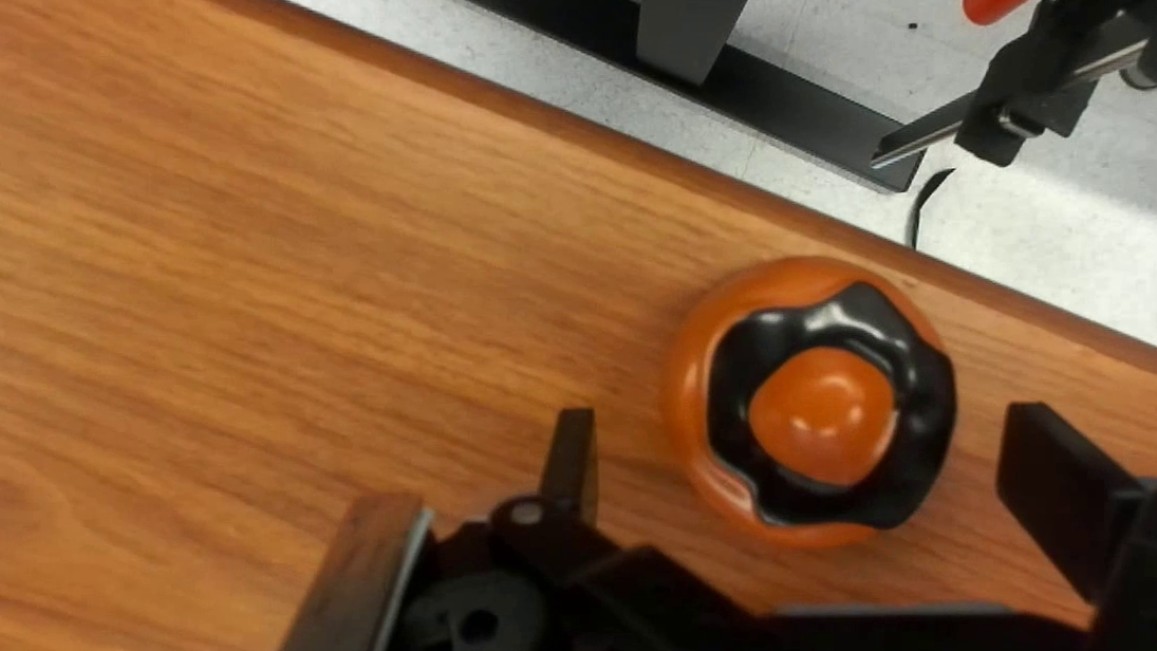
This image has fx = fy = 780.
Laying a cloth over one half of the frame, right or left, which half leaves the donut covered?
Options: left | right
right
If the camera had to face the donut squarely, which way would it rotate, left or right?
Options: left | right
right
